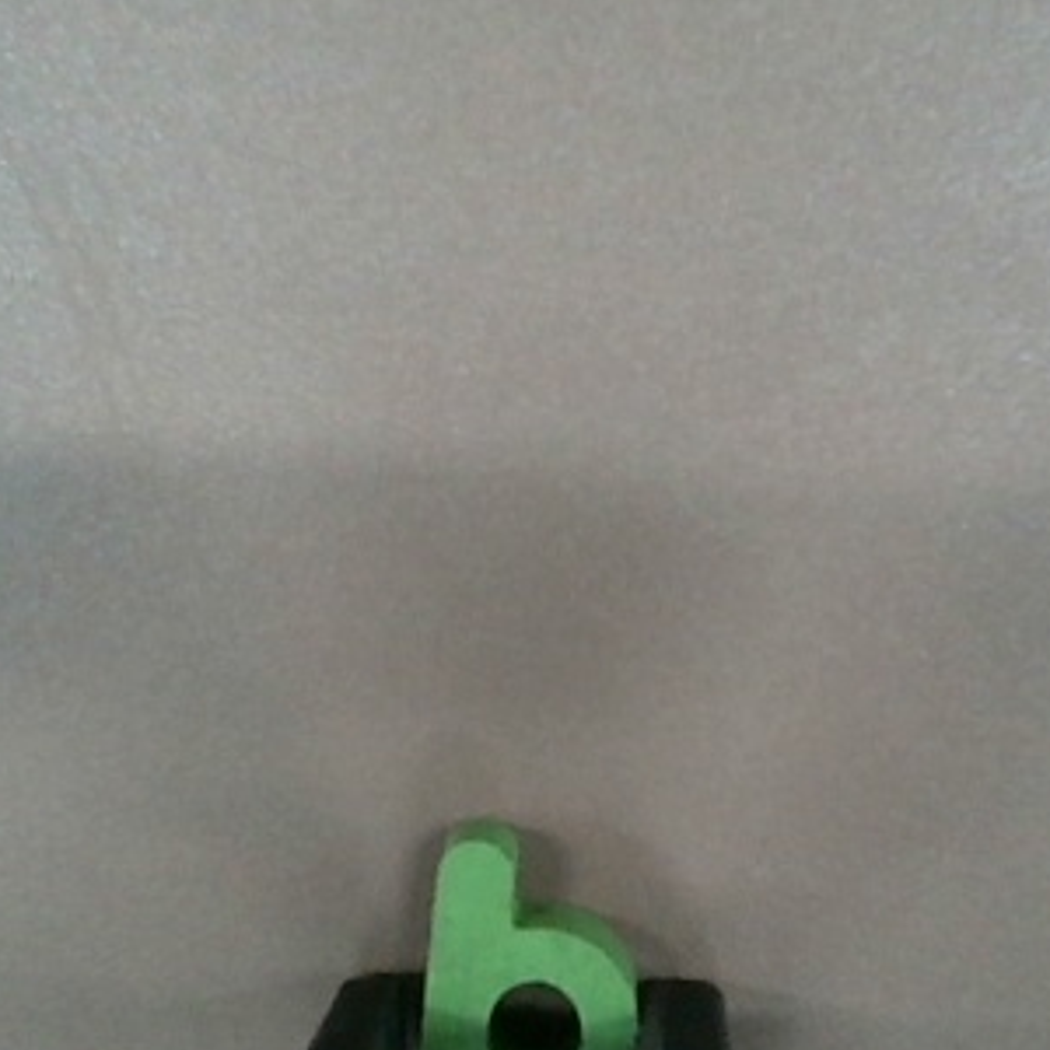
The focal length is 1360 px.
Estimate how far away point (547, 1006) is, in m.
0.156
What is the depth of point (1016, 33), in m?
0.139
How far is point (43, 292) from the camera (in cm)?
14.6
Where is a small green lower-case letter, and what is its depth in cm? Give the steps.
Location: (533, 985)
Edges: (427, 965), (636, 988)
Size in pixels = √((636 − 427)² + (988 − 965)²) = 210 px
Physical size ≈ 2.3 cm
Distance = focal length × physical size ÷ size in pixels = 1360 × 2.3 ÷ 210 = 14.9 cm
